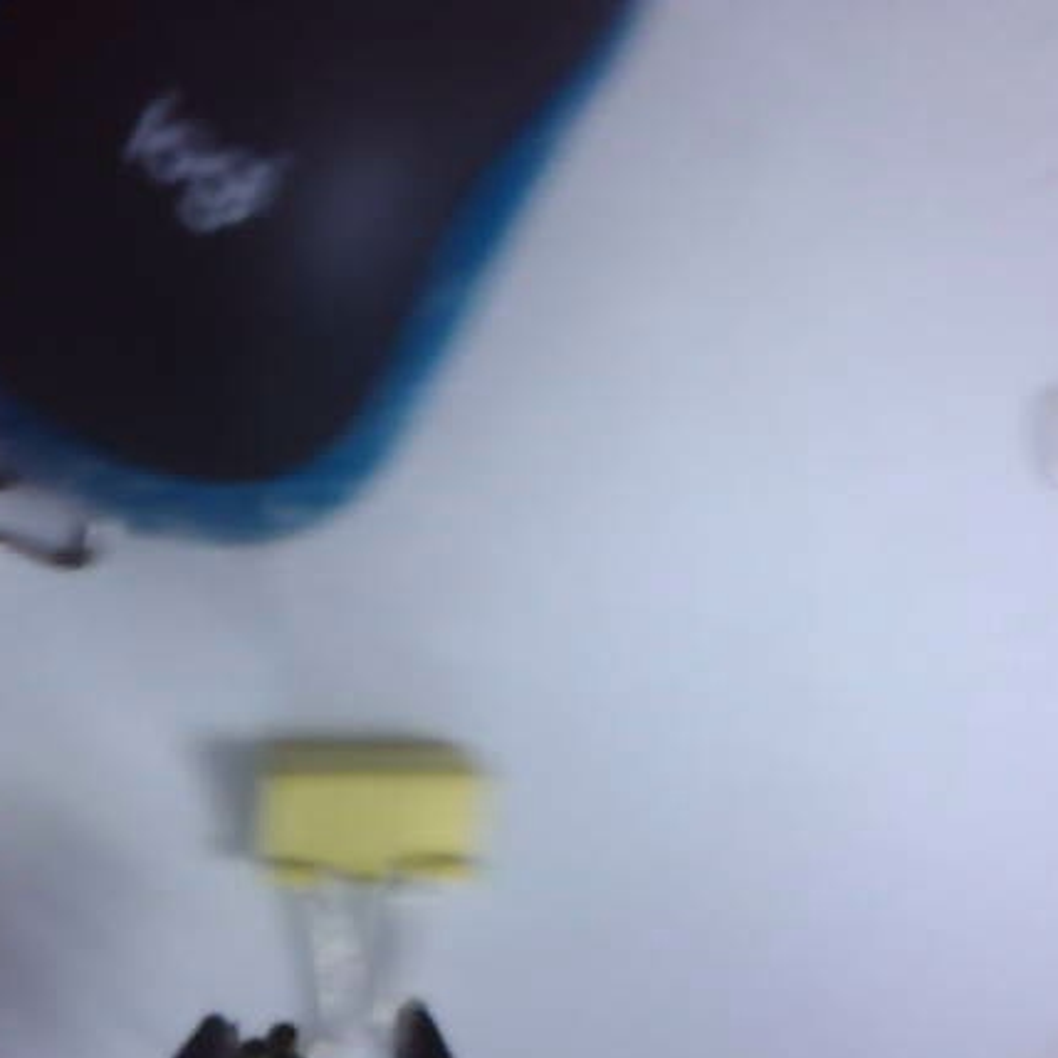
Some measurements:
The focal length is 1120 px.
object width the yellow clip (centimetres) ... 1.6
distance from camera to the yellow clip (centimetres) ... 13.0
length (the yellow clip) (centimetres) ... 2.6
